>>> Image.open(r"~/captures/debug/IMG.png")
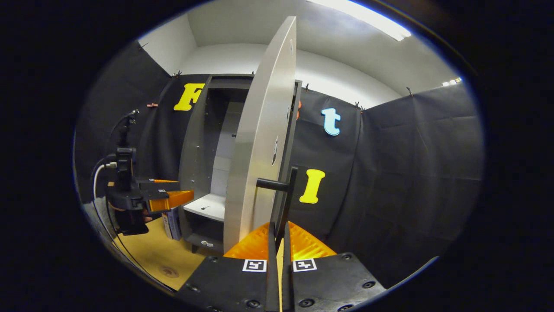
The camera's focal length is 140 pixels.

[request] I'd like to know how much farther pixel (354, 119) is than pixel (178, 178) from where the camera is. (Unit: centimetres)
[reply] 68.4cm
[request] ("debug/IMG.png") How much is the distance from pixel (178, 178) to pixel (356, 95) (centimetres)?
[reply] 170.0cm
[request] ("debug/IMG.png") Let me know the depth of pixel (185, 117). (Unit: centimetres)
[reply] 86.3cm
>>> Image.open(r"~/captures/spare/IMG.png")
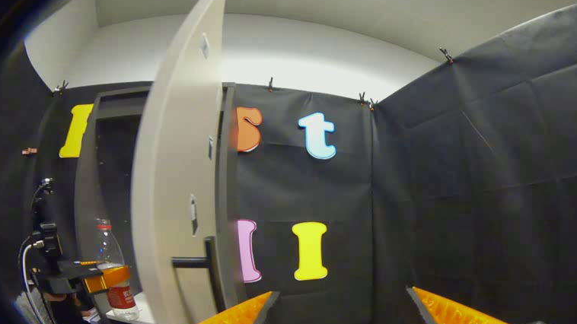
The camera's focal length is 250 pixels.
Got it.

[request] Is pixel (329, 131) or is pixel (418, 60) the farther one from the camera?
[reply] pixel (418, 60)
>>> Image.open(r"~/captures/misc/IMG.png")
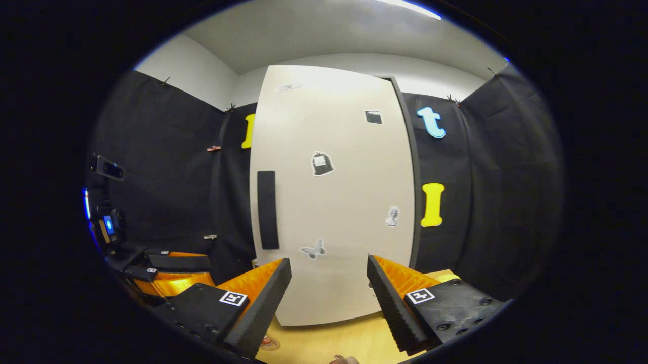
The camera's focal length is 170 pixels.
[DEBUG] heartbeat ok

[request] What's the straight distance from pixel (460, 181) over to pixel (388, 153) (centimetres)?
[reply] 86.6cm
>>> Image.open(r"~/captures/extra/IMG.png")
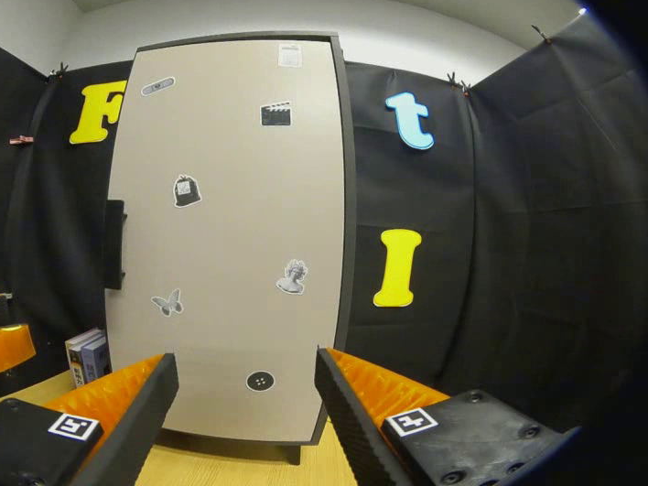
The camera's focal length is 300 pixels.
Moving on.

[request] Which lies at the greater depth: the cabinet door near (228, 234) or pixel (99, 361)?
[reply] pixel (99, 361)
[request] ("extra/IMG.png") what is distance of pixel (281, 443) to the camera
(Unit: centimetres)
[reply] 40.8cm
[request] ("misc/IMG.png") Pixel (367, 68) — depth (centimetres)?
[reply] 103.9cm
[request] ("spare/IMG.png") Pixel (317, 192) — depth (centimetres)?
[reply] 110.8cm
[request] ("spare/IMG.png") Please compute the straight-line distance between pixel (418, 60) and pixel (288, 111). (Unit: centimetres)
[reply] 176.1cm
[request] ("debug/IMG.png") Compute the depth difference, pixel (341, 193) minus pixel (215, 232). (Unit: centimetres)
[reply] 48.6cm
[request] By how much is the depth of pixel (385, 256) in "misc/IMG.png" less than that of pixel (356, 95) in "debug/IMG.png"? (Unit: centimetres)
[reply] 85.3cm
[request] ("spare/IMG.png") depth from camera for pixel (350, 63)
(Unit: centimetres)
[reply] 174.3cm
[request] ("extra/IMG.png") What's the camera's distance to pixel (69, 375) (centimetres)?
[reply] 59.3cm
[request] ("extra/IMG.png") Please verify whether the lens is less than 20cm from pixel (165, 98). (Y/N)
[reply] N
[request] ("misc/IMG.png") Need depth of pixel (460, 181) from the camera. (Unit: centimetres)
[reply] 79.4cm
